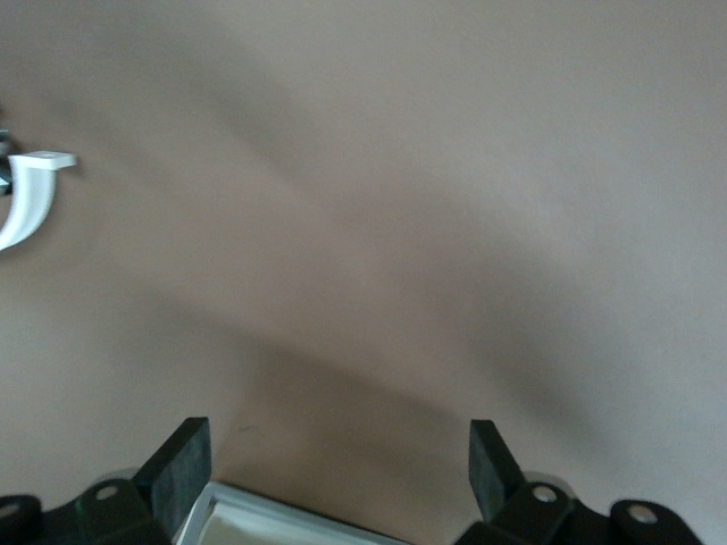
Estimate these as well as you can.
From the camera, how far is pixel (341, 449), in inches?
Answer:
16.8 in
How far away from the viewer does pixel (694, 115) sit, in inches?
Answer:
11.5 in
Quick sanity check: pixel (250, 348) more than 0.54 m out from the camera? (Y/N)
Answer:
N
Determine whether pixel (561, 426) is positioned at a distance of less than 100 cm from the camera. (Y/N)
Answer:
Y
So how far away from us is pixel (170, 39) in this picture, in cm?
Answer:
27.8 cm
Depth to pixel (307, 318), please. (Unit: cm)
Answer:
36.4 cm
